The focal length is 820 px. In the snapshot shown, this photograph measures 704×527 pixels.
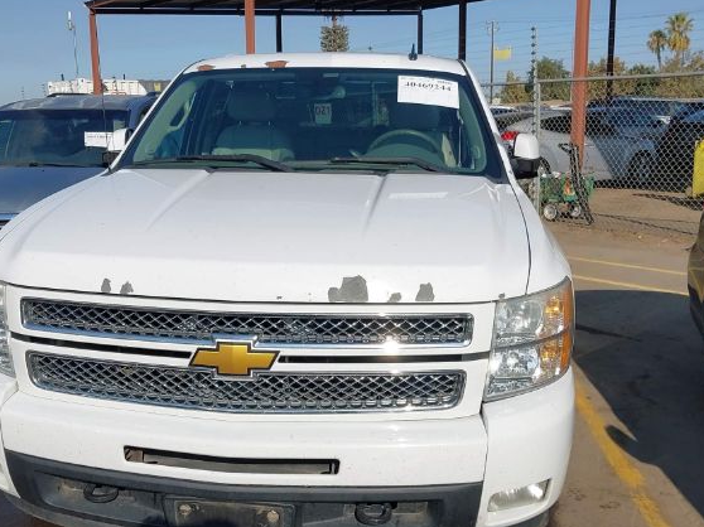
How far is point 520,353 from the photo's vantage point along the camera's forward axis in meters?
2.58

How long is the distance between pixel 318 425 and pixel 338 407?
9cm

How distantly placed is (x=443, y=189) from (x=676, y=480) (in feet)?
6.13

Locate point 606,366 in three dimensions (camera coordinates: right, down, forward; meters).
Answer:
(1.70, 0.69, 5.61)

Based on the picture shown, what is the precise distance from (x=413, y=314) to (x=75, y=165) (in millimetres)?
5539

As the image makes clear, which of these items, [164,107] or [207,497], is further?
[164,107]

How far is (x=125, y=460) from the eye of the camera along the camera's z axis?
2.47m

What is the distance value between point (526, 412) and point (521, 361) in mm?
161

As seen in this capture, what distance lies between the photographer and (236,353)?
8.04 ft

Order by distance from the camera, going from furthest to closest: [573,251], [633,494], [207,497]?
[573,251], [633,494], [207,497]

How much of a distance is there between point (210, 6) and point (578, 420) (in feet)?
80.0

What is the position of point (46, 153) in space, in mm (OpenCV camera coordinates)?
(-2848, -1029, 7478)

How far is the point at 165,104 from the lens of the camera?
4287 millimetres

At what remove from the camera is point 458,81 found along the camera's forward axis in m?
4.29

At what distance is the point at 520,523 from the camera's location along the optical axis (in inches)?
103

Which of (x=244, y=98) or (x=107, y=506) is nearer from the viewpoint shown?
(x=107, y=506)

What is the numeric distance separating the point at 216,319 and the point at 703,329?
341 centimetres

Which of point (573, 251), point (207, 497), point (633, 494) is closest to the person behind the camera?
point (207, 497)

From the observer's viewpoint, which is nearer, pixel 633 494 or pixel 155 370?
pixel 155 370

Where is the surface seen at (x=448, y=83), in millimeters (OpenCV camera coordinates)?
(490, -918, 4220)

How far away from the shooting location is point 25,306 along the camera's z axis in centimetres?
262

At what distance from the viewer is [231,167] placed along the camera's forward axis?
12.3ft

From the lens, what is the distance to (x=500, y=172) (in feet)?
12.4
